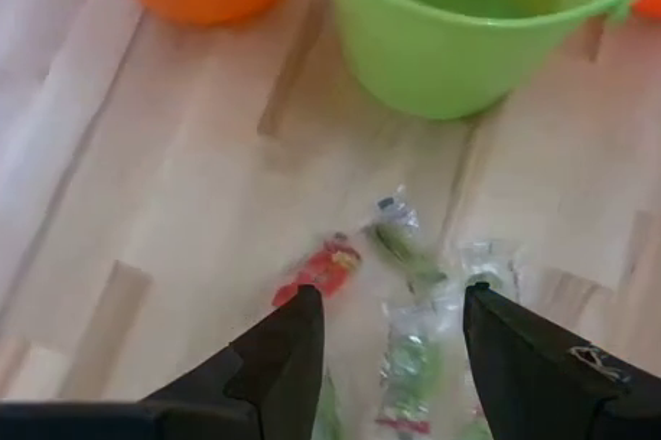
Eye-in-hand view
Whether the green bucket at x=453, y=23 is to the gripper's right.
Yes

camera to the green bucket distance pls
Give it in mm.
I'd estimate 159 millimetres.

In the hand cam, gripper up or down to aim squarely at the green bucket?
Up from the camera's view.

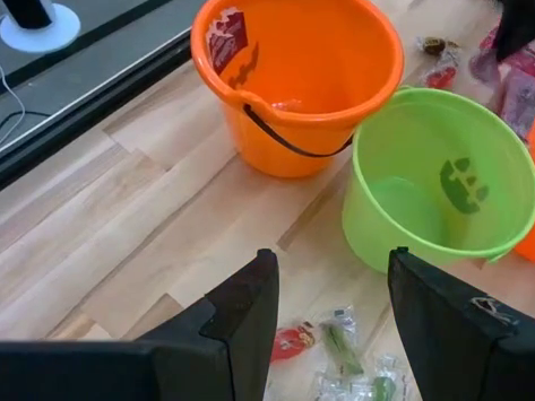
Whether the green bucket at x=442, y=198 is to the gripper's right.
Yes

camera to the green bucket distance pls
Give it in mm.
I'd estimate 376 millimetres.

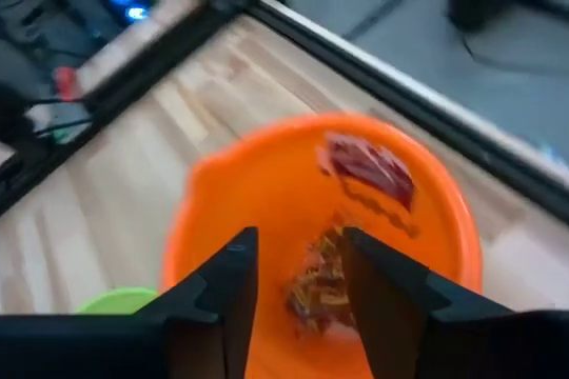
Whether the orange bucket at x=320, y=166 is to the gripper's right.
Yes

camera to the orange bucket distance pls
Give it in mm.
I'd estimate 246 millimetres.

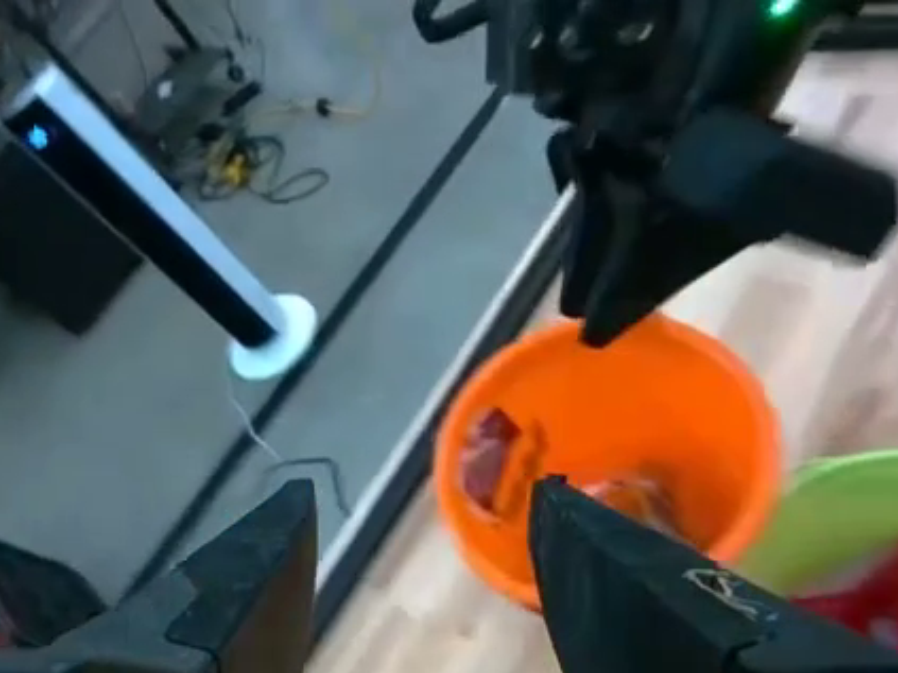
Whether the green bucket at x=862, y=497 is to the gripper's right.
Yes

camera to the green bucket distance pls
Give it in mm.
I'd estimate 324 millimetres.

